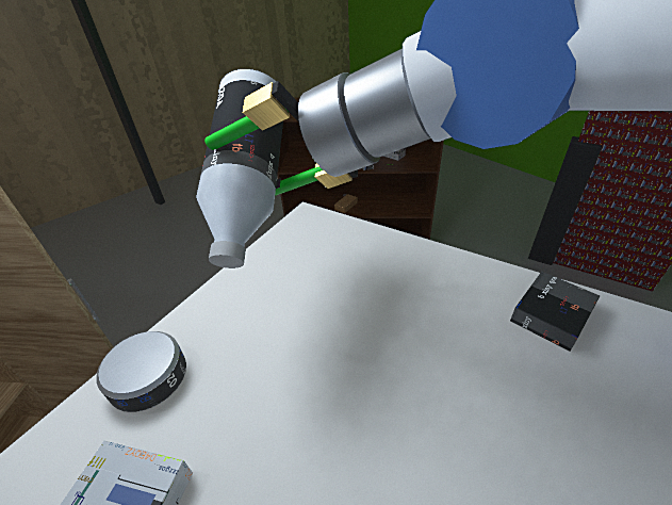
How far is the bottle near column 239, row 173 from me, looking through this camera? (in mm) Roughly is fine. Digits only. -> 325
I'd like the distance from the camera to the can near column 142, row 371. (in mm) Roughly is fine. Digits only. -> 395
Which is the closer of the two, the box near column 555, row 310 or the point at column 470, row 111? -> point at column 470, row 111
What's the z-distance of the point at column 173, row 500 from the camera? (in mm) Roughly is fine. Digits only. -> 320
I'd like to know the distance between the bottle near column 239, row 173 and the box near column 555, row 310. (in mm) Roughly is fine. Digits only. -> 386
